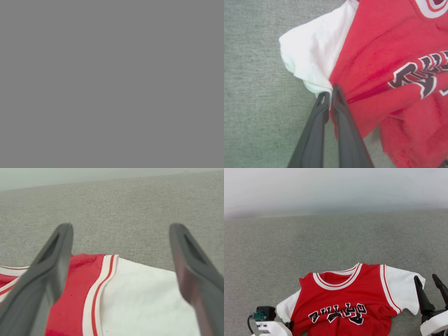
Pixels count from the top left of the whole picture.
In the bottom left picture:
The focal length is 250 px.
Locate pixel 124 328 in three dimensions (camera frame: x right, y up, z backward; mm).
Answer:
(12, -68, -229)

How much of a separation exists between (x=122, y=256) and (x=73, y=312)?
0.090m

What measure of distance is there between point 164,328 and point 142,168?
1.640 feet

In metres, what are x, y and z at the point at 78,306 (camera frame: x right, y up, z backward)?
(-0.032, -0.052, -0.246)

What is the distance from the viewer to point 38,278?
8.1 centimetres

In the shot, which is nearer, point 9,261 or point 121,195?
point 9,261

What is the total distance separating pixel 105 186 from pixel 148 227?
170mm

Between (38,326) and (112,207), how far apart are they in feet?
1.047

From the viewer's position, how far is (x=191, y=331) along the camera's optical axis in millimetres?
217

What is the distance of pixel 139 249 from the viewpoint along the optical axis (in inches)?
11.82

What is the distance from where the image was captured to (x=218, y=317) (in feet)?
0.231

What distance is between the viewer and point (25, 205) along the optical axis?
44.8cm

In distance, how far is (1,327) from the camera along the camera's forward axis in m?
0.066

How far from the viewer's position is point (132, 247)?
305 millimetres

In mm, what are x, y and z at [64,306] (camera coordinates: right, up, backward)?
(-46, -52, -249)

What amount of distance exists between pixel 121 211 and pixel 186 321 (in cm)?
19.7

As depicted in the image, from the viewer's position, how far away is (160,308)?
0.765 feet

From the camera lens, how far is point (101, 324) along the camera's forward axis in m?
0.234
